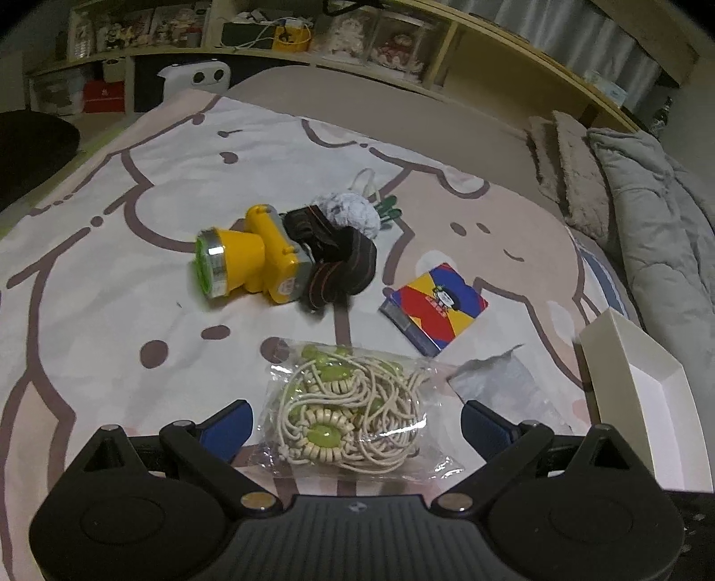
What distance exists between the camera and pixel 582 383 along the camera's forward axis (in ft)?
0.962

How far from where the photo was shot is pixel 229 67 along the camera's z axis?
28.98 inches

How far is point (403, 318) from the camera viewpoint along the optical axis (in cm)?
25.4

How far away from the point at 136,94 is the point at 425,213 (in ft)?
3.958

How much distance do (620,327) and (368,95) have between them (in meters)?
0.703

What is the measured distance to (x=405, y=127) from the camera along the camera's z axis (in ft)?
1.891

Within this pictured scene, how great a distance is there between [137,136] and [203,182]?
6.24 inches

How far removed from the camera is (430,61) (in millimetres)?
741

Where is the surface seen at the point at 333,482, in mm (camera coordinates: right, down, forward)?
(-13, 88, 172)

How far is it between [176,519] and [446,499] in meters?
0.054

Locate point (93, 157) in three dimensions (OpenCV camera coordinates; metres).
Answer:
(-0.317, -0.204, 0.266)

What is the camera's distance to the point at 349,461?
162mm

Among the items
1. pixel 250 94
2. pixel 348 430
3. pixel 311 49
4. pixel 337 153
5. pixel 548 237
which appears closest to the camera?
pixel 348 430

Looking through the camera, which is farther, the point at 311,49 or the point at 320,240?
the point at 311,49

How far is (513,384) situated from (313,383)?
169 millimetres

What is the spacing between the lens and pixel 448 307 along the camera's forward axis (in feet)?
0.889

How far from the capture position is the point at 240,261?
20.8 centimetres

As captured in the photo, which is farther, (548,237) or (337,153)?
(548,237)

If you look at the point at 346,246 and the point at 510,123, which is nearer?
the point at 346,246

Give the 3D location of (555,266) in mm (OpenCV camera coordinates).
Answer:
(278, -84, 402)

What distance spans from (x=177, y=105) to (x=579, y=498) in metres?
0.560

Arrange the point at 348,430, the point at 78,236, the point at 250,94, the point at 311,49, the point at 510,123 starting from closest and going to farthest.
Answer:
1. the point at 348,430
2. the point at 78,236
3. the point at 250,94
4. the point at 311,49
5. the point at 510,123

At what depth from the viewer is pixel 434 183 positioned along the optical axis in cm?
42.7
